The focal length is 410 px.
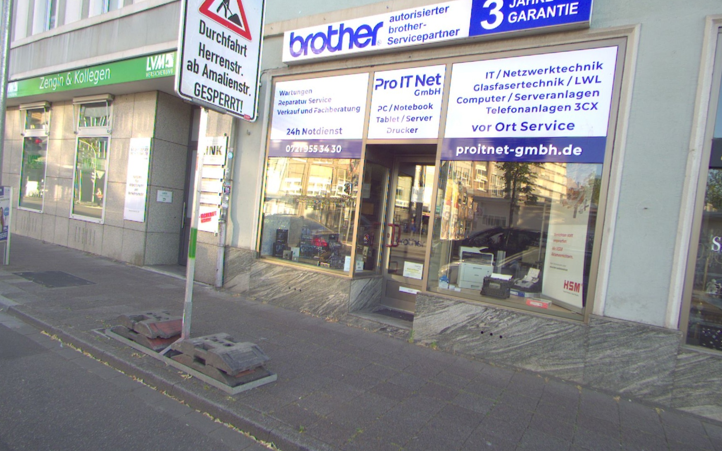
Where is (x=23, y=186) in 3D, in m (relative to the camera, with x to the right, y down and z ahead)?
(-8.83, -0.98, 11.01)

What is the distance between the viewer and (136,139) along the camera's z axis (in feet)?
26.8

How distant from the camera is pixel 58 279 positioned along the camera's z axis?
630cm

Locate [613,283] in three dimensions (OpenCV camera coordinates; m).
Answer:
(2.44, 0.54, 3.85)

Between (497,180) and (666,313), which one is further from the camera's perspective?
(497,180)

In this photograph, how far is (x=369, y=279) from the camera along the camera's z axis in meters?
5.74

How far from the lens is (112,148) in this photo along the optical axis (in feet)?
28.4

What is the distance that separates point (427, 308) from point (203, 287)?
12.9 ft

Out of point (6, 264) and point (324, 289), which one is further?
point (6, 264)

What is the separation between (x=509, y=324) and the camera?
13.9 ft

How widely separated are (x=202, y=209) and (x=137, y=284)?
4.92 feet

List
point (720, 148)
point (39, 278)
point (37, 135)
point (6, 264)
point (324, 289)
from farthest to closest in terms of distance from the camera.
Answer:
point (37, 135)
point (6, 264)
point (39, 278)
point (324, 289)
point (720, 148)

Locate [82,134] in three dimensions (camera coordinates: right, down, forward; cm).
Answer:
(-615, -192, 931)

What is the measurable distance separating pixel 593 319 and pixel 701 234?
3.79 ft

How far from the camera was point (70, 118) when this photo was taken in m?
9.62

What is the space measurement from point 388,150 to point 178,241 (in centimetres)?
506

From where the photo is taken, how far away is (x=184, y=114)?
8.38 meters

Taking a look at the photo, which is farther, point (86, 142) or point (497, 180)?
point (497, 180)

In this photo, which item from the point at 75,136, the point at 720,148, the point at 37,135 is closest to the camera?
the point at 720,148

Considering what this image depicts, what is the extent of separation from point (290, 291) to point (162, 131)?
4422 mm

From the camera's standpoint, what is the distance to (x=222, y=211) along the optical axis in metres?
6.56

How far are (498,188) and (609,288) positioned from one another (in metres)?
10.4

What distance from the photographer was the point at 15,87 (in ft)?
33.4
